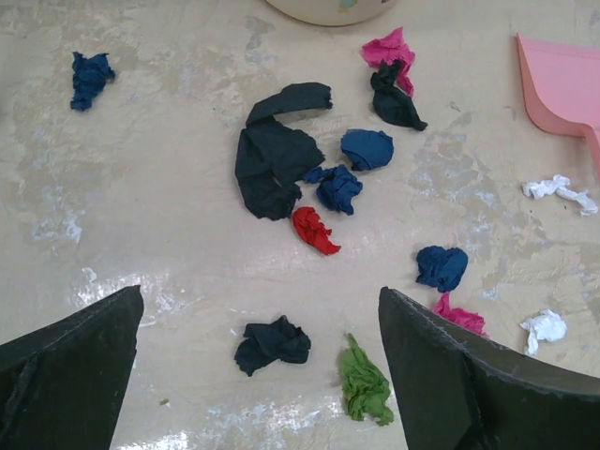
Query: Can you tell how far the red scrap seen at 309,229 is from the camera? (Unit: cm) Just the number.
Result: 38.0
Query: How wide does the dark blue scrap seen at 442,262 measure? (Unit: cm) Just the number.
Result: 4.5
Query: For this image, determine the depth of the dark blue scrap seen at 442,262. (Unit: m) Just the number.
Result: 0.388
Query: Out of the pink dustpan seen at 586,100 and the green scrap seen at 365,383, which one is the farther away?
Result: pink dustpan
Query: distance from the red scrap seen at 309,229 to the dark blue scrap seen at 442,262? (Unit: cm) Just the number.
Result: 13.4
